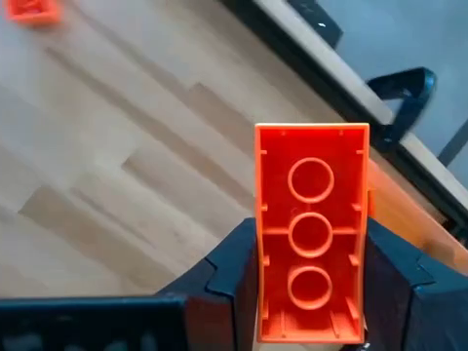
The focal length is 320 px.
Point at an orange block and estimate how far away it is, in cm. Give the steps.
Position in the image: (311, 155)
Edges: (257, 233), (365, 233)
Apparent span = 365 - 257 = 108 px
Physical span ≈ 3.0 cm
Depth = focal length × physical span / apparent span = 320 × 3.0 / 108 = 8.9 cm
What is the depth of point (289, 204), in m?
0.091
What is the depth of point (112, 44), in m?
0.291
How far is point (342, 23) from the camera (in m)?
1.215
